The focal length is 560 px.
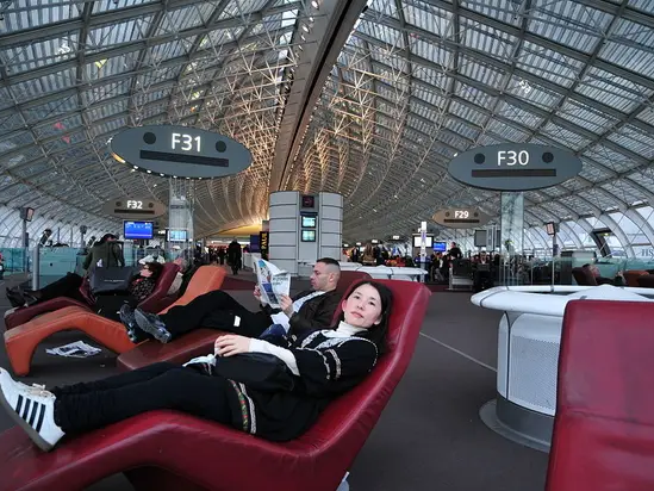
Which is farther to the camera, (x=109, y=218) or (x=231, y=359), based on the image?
(x=109, y=218)

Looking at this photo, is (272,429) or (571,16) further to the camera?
(571,16)

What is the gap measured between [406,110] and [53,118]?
58.4 feet

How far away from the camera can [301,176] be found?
62.0 metres

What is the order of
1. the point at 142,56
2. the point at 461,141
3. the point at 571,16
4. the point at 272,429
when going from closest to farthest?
the point at 272,429
the point at 571,16
the point at 142,56
the point at 461,141

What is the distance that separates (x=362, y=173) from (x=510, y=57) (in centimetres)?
2848

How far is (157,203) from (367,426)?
1069 inches

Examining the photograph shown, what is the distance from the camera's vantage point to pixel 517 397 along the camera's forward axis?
3.56 metres

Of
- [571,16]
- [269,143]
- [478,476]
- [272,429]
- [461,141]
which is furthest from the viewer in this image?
[269,143]

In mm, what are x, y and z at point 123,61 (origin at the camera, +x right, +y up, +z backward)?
(-8158, 7372, -22484)

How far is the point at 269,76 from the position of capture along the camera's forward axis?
106ft

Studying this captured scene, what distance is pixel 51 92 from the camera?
22819 millimetres

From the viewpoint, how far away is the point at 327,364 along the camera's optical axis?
90.1 inches

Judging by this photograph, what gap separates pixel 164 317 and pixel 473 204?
43710 millimetres

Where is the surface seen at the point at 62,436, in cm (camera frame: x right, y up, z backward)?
(-90, -65, -192)

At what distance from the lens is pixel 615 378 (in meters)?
1.48

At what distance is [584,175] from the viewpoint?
32140 millimetres

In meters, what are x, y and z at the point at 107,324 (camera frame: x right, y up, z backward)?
(-2.09, -0.76, -5.36)

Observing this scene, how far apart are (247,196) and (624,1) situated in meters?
60.3

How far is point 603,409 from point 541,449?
81.2 inches

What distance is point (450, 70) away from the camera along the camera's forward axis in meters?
23.4

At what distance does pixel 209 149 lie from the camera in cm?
1022

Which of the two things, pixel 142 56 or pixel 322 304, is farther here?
pixel 142 56
